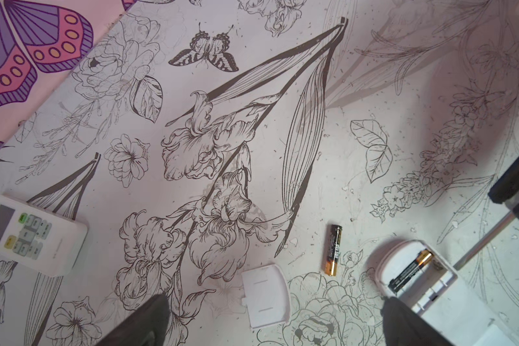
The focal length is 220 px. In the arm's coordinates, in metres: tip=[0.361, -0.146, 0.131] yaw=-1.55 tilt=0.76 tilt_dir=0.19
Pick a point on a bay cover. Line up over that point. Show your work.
Bay cover: pixel (266, 295)
Where the gripper would land: (291, 278)
Offset right in the image ≈ -0.024 m
Offset up in the image ≈ -0.013 m
Image right, in the arm's axes = (cos(yaw), sin(yaw)) = (cos(-1.55), sin(-1.55)) = (0.021, -1.000)
Image up, in the arm's axes = (-sin(yaw), cos(yaw)) = (1.000, 0.021)
Move = offset right · image right + offset up · image up = -0.024 · (0.021, -1.000) + (-0.013) · (1.000, 0.021) = (-0.014, 0.024) m
Goal = tip + move = (0.361, -0.146) + (-0.014, 0.024) = (0.347, -0.122) m
Distance to move = √((-0.014)² + 0.024²) = 0.028 m
Lined up before moving (within 0.02 m)? 0.028 ≥ 0.02, so no
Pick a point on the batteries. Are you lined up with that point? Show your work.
Batteries: pixel (411, 271)
Where the gripper would land: (291, 278)
Offset right in the image ≈ 0.105 m
Offset up in the image ≈ 0.007 m
Image right, in the arm's axes = (cos(yaw), sin(yaw)) = (cos(-1.55), sin(-1.55)) = (0.021, -1.000)
Image up, in the arm's axes = (-sin(yaw), cos(yaw)) = (1.000, 0.021)
Move = offset right · image right + offset up · image up = 0.105 · (0.021, -1.000) + 0.007 · (1.000, 0.021) = (0.009, -0.105) m
Goal = tip + move = (0.361, -0.146) + (0.009, -0.105) = (0.370, -0.251) m
Distance to move = √(0.009² + (-0.105)²) = 0.105 m
Lined up (within 0.02 m)? 0.105 ≥ 0.02, so no
